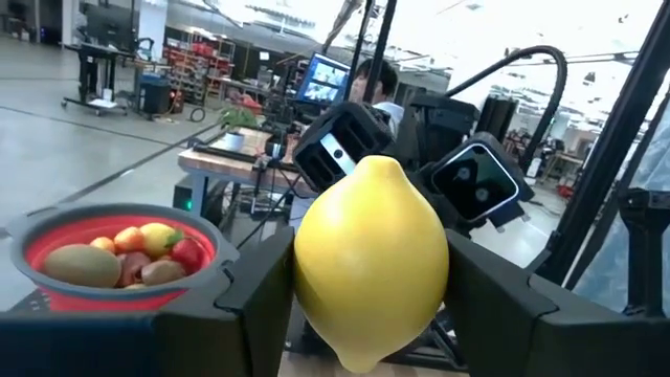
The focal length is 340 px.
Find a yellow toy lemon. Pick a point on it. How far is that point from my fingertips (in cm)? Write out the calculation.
Where the fingertips would meet: pixel (368, 251), depth ≈ 11.0 cm
Yellow toy lemon: pixel (371, 240), depth ≈ 8.2 cm
Ahead = object depth - fingertip depth = 8.2 - 11.0 = -2.8 cm
Right of the fingertips ≈ -0.2 cm
Down from the fingertips ≈ -0.7 cm
Straight-line distance = sqrt(ahead^2 + right^2 + down^2) = sqrt((-2.8)^2 + (-0.2)^2 + (-0.7)^2) = 2.9 cm
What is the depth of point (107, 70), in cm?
527.0
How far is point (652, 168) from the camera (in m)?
2.00
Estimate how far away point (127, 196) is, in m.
2.99
